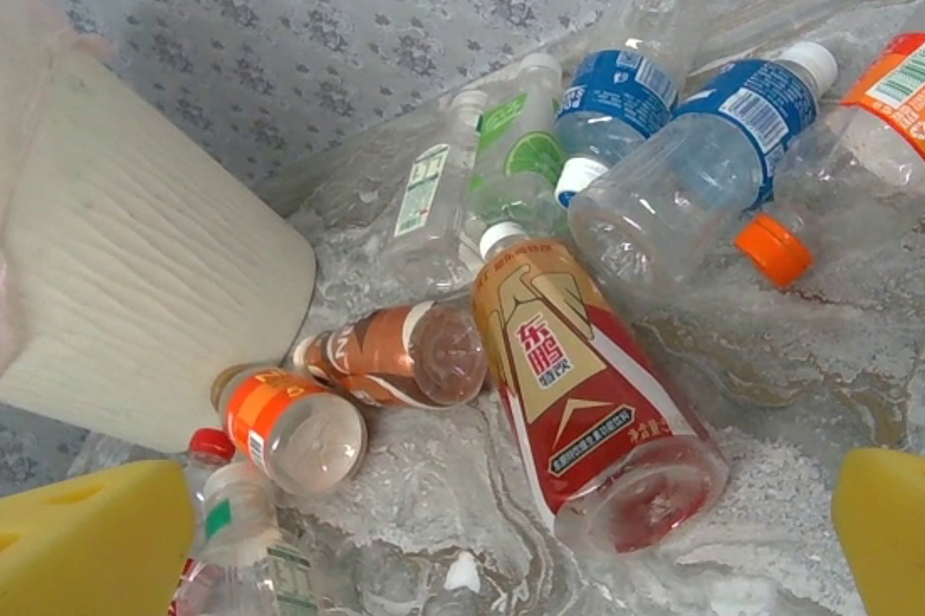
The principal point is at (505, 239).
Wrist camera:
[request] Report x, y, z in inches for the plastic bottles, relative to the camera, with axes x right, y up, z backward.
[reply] (3.8, 1.7, -11.4)
